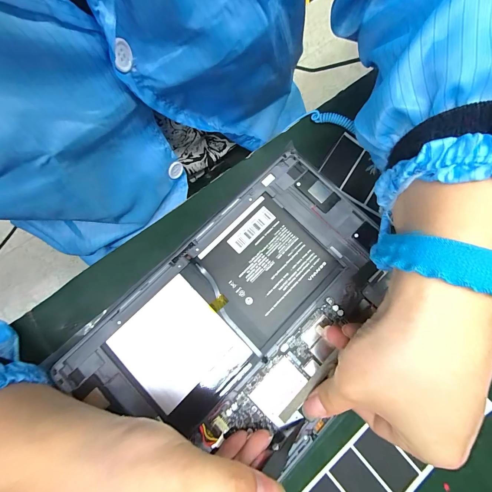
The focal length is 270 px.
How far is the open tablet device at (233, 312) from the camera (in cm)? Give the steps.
Edge pixels: (78, 399), (327, 177)
True span ≈ 25.7 cm
Span in the image = √((327 − 78)² + (399 − 177)²) = 334 px
Depth = focal length × true span / span in the image = 270 × 25.7 / 334 = 20.8 cm
